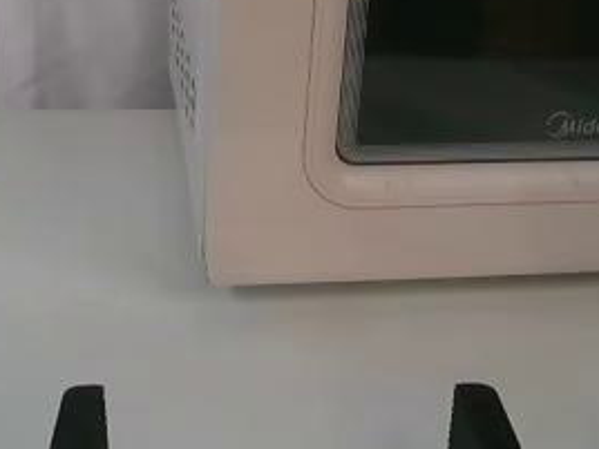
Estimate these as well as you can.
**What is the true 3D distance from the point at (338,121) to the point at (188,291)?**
About 112 mm

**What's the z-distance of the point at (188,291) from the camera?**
About 422 mm

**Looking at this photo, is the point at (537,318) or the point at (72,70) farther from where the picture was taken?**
The point at (72,70)

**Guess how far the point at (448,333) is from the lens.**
About 405 mm

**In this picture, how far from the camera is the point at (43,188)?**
About 502 mm

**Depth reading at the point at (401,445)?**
About 342 mm

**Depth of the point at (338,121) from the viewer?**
About 373 mm

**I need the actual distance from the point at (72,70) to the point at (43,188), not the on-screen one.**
About 196 mm

